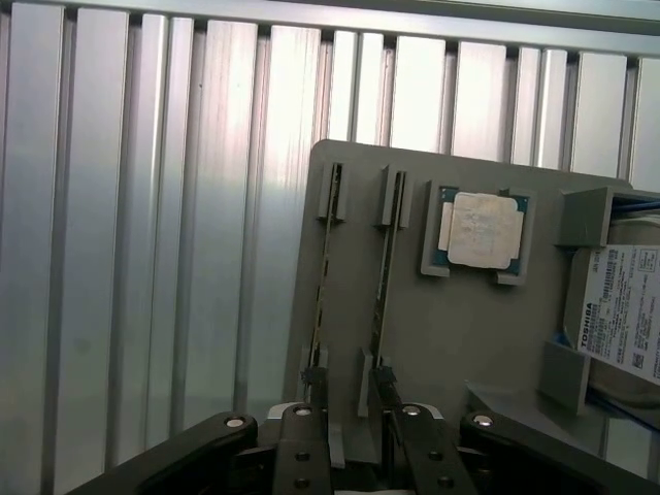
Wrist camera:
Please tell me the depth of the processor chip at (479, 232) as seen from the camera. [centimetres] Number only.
24.0
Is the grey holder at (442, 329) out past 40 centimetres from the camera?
Nope.
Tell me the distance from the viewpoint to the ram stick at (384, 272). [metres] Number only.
0.242
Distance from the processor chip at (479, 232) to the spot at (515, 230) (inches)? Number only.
0.9
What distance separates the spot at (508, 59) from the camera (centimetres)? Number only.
26.3
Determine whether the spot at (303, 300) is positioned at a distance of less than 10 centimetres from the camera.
Nope.
